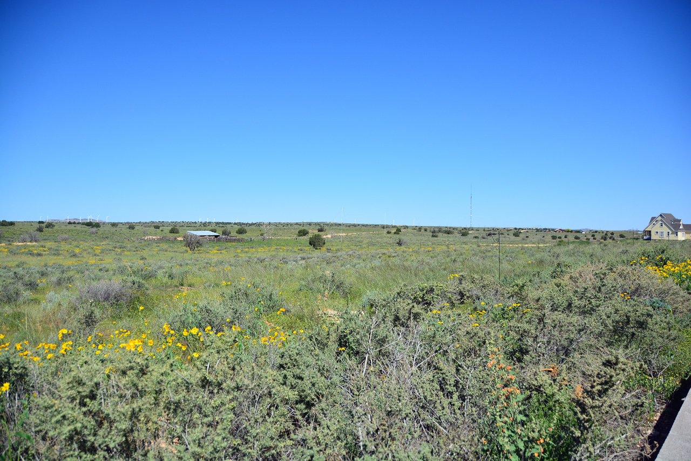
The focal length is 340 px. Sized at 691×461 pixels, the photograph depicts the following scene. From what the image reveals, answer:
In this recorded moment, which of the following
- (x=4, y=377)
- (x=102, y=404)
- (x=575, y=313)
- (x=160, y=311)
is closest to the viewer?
(x=102, y=404)

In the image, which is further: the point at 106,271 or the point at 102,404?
the point at 106,271

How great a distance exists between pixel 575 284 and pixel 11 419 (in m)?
9.31

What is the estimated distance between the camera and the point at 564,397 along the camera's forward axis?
2799mm

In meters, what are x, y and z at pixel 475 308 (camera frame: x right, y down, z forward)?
(2.72, 1.63, 7.00)

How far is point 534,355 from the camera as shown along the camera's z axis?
13.5ft

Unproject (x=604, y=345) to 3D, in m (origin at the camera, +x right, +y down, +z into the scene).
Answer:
(3.40, 1.50, 4.40)

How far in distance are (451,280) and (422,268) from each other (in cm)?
361

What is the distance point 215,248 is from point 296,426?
125 feet

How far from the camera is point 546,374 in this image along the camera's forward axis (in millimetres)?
3365

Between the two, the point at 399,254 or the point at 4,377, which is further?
the point at 399,254

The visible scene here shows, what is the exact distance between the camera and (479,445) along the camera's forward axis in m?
2.53

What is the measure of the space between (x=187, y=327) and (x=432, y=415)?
14.8ft

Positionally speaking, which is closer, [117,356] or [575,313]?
[117,356]

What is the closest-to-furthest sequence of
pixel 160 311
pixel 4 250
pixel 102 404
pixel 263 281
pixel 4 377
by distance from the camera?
pixel 102 404
pixel 4 377
pixel 160 311
pixel 263 281
pixel 4 250

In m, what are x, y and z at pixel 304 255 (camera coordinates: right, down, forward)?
(-3.12, 1.94, 25.72)

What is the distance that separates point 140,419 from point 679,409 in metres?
4.73

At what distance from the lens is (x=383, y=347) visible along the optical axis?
11.7 ft

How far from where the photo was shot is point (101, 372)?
2.56 metres

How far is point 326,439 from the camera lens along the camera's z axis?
7.86 ft

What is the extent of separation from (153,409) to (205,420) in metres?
0.46

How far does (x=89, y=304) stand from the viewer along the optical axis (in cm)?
670

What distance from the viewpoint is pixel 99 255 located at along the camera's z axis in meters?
28.6
